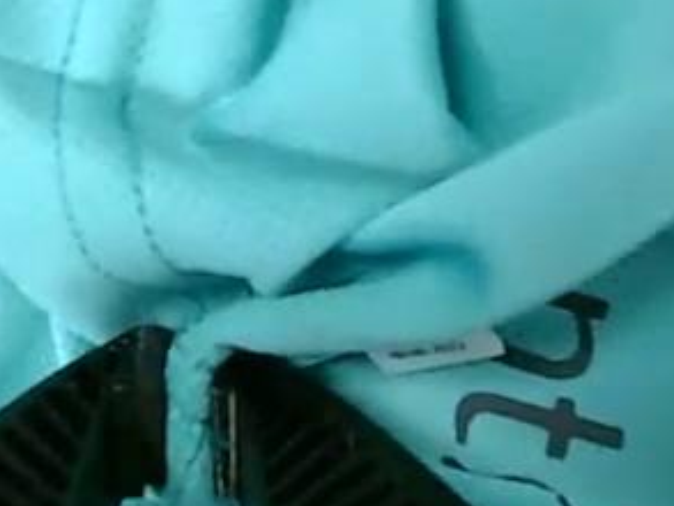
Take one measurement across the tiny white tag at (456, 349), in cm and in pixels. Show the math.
True span: about 1.4 cm
Endpoints: (378, 365), (502, 341)
Span in pixels = sqrt((502 - 378)^2 + (365 - 341)^2) = 126 px
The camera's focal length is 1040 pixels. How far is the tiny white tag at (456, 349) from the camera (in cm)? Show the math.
Distance = focal length * true span / span in pixels = 1040 * 1.4 / 126 = 11.6 cm
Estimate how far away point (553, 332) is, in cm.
11.4
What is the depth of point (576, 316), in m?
0.113
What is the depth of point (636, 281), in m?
0.112
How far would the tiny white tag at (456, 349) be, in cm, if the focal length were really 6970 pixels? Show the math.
Distance = focal length * true span / span in pixels = 6970 * 1.4 / 126 = 77.4 cm
